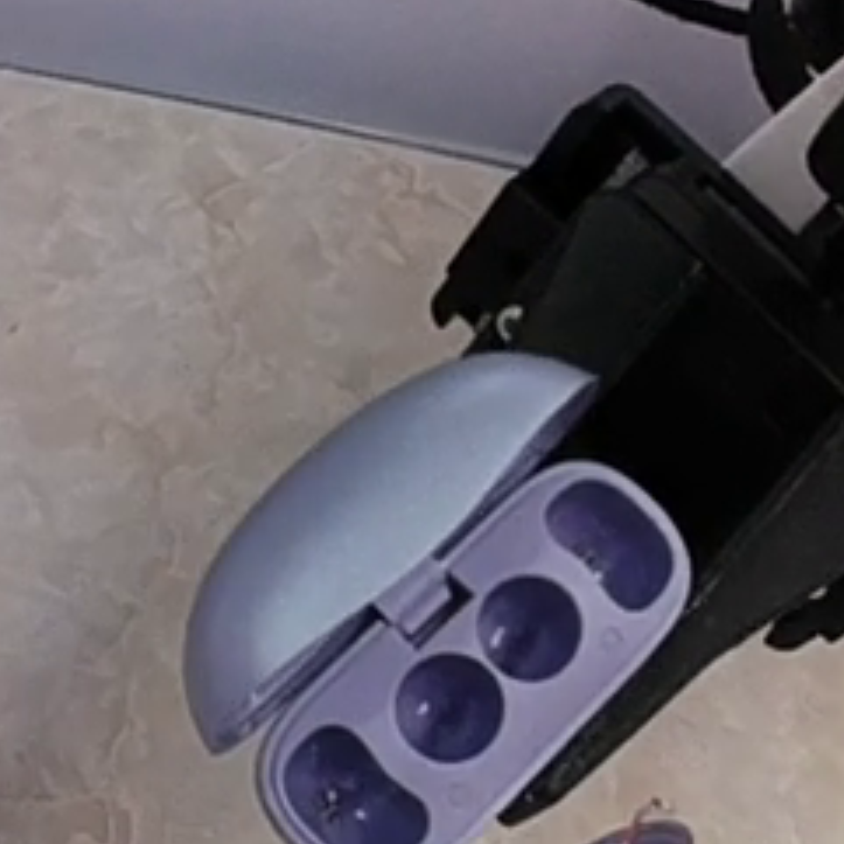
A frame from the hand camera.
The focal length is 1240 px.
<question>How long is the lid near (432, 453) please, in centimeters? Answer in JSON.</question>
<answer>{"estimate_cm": 5.2}</answer>
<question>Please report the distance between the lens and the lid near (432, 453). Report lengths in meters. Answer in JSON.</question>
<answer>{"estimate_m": 0.134}</answer>
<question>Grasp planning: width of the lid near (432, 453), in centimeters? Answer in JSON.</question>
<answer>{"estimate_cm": 1.7}</answer>
